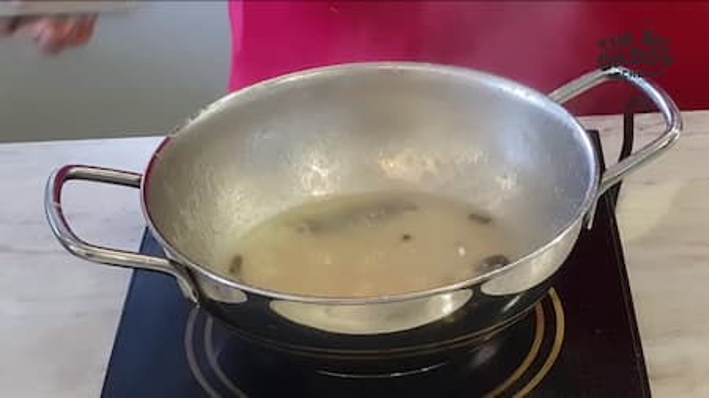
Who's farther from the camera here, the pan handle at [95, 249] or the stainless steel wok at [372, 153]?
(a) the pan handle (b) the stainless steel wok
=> b
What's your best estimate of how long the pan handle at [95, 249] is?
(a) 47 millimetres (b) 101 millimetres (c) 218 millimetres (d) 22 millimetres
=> b
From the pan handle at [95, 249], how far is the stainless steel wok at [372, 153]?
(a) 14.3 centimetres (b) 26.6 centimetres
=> b
